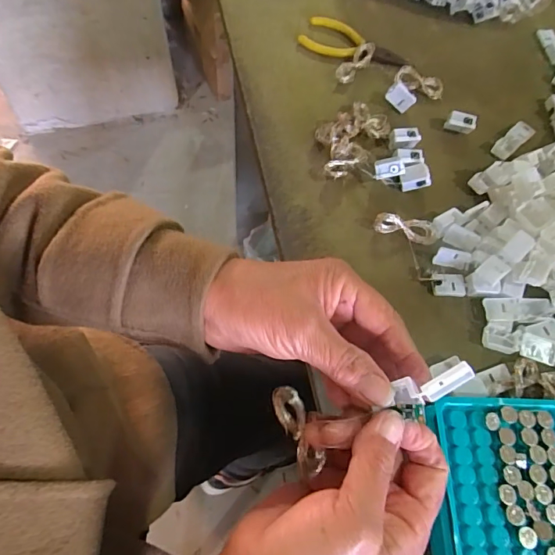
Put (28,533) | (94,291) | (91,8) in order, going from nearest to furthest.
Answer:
1. (28,533)
2. (94,291)
3. (91,8)

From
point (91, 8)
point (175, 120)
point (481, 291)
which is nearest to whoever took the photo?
point (481, 291)

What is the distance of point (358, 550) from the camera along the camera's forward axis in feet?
0.617

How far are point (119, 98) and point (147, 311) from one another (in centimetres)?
115.8

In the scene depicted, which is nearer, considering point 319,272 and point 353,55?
point 319,272

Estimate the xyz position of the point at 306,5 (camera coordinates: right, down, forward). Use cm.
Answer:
(3.3, -31.5, 50.6)

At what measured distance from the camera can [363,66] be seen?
1.522 feet

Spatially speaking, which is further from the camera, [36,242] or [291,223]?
[291,223]

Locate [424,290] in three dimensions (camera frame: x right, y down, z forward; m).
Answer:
(0.125, 0.011, 0.371)

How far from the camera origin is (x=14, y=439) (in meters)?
0.202

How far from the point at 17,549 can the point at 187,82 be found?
1.415 metres

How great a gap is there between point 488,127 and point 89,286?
0.414 meters

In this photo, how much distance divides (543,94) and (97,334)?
0.550 metres

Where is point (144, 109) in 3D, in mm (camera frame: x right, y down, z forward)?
(-396, -498, 1295)

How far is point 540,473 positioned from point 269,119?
0.371 m

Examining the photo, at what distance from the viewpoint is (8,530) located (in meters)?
0.196

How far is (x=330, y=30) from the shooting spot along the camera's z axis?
491 mm

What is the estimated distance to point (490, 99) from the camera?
18.36 inches

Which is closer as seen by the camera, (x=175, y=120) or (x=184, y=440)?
(x=184, y=440)

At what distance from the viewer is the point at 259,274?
24.5 centimetres

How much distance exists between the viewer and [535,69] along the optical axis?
48.9 centimetres

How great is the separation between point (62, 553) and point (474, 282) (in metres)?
0.333

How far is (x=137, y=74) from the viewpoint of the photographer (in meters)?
1.182
